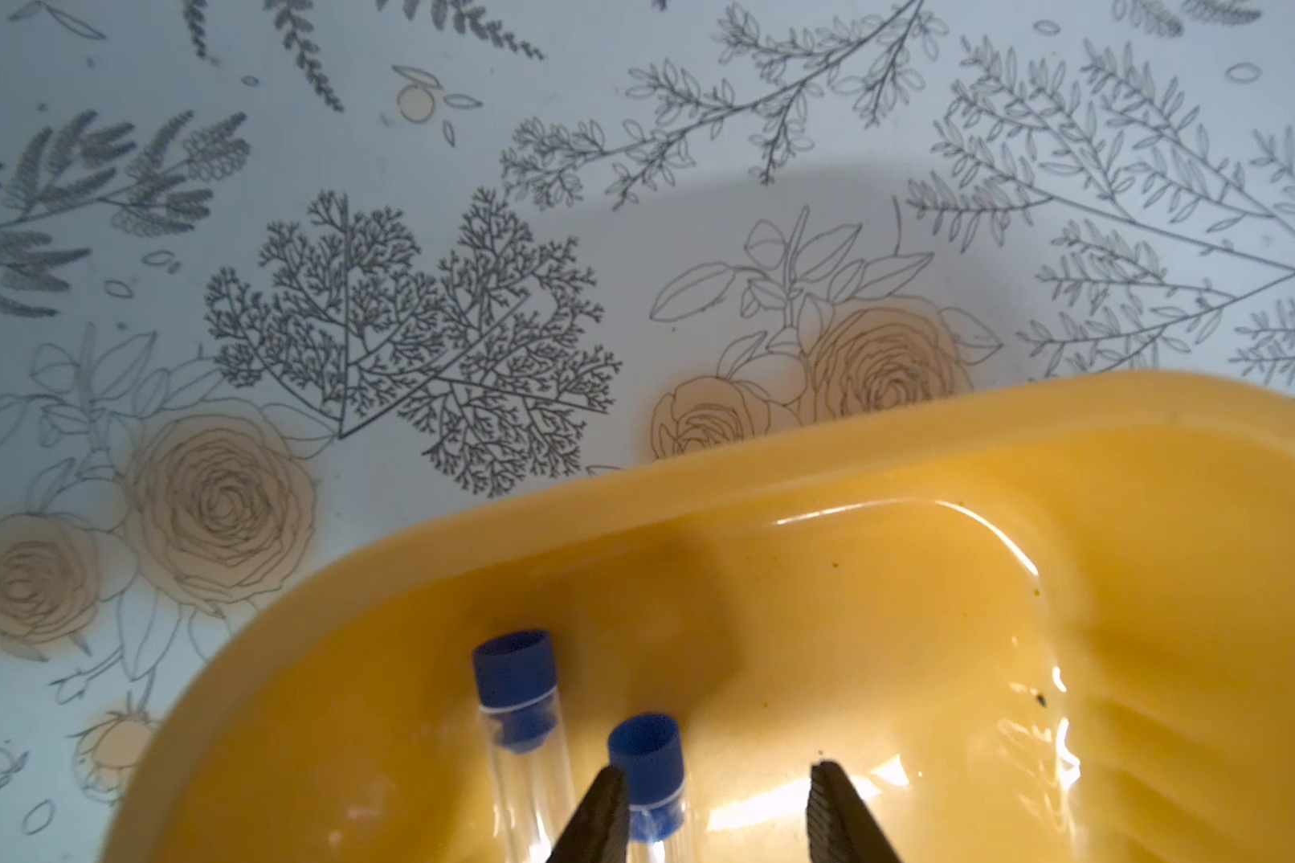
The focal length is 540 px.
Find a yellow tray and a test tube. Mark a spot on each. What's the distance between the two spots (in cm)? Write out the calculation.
Yellow tray: pixel (1102, 607), depth ≈ 11.3 cm
Test tube: pixel (513, 660), depth ≈ 11.1 cm
Offset across the image ≈ 12.3 cm
Depth offset = 11.3 − 11.1 = 0.2 cm
Straight-line distance = √(offset across the image² + depth offset²) = √(12.3² + 0.2²) = 12.3 cm
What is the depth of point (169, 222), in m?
0.113
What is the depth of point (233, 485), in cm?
11.6
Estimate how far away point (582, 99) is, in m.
0.116
